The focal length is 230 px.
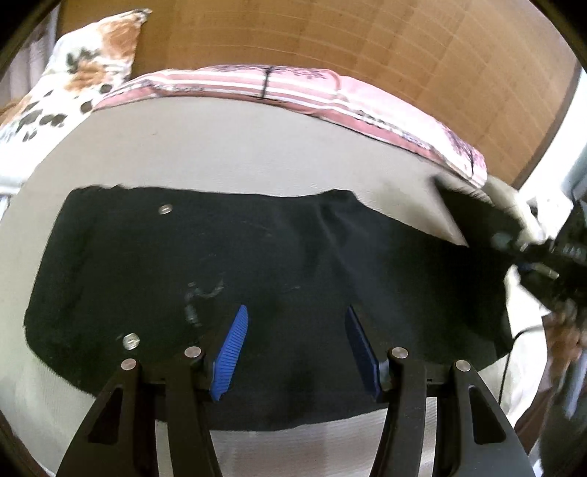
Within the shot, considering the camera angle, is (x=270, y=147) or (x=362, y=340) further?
(x=270, y=147)

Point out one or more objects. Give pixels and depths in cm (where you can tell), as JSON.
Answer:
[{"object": "pink striped pillow", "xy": [293, 86], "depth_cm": 37.3}, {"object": "wooden headboard", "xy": [366, 46]}, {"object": "cable", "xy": [507, 360]}, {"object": "floral cushion", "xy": [69, 86]}, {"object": "beige bed cover", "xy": [220, 147], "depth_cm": 29.3}]

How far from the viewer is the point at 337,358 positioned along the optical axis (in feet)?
0.527

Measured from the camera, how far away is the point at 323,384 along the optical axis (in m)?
0.143

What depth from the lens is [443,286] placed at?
0.797 ft

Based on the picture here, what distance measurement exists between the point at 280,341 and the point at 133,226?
164mm

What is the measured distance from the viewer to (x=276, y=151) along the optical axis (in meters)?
0.315

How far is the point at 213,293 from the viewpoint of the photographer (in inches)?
6.52

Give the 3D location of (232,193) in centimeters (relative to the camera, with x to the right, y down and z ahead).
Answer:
(-6.4, -4.8, 23.0)

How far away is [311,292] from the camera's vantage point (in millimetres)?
196

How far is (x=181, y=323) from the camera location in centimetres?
14.1

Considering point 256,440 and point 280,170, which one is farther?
point 280,170

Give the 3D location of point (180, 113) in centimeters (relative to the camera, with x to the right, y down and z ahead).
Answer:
(-20.4, -22.9, 33.1)

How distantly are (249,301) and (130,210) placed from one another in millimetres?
148

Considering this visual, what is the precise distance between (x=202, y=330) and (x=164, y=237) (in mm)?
87

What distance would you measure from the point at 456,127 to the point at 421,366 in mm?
804

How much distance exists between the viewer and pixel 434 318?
8.39 inches

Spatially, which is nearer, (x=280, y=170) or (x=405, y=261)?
(x=405, y=261)
